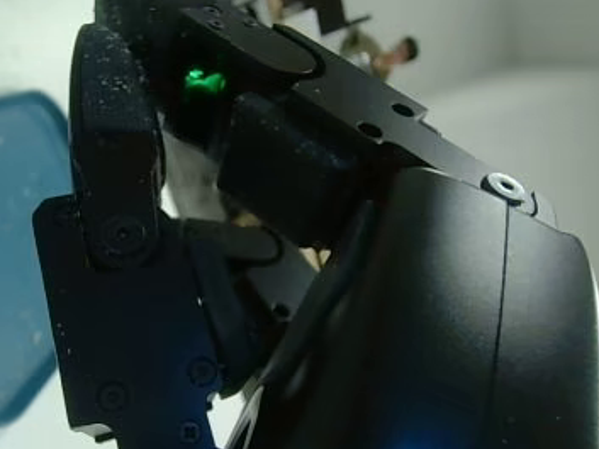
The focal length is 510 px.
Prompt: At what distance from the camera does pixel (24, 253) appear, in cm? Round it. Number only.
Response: 32

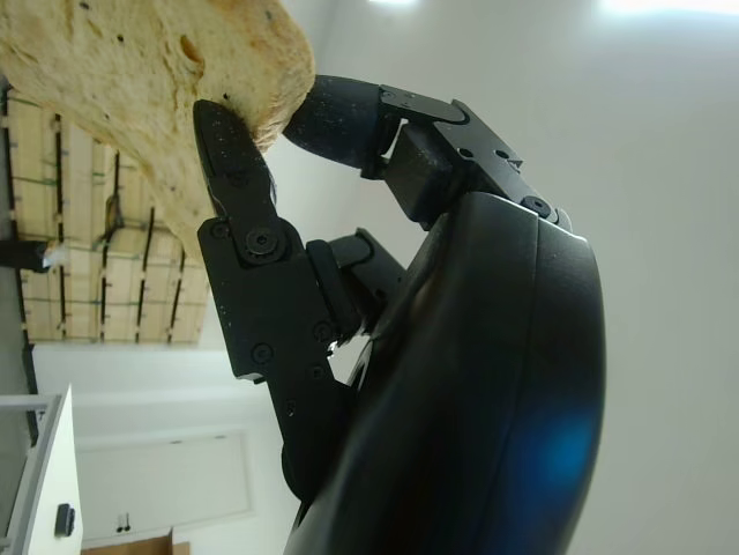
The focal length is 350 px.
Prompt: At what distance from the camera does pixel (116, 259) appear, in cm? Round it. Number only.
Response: 282

